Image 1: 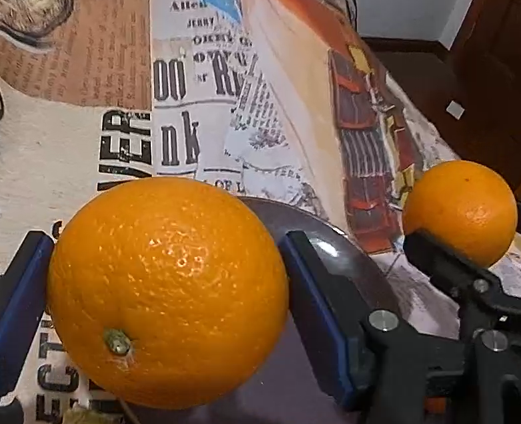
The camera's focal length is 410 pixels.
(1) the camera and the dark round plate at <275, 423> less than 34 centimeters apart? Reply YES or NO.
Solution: YES
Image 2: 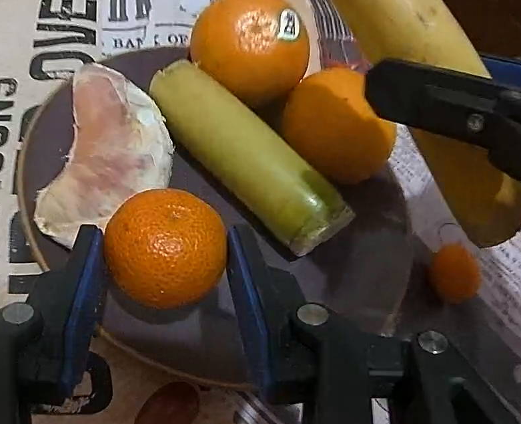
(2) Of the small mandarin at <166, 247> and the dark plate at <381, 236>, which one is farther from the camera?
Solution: The dark plate
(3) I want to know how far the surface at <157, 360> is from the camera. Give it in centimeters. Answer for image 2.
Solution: Roughly 13.1 centimeters
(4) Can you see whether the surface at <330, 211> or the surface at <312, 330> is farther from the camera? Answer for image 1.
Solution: The surface at <330, 211>
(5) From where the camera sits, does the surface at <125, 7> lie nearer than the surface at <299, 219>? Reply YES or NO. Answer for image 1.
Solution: NO
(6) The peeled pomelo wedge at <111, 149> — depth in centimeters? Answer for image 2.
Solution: Roughly 16.4 centimeters
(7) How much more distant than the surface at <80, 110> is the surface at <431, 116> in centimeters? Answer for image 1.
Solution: Roughly 133.5 centimeters
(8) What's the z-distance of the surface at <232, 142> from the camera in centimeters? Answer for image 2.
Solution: Roughly 17.9 centimeters
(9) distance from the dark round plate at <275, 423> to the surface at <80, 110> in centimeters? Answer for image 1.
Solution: Roughly 28.6 centimeters
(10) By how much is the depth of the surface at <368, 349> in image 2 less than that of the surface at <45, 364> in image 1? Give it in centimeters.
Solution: 11.5 centimeters
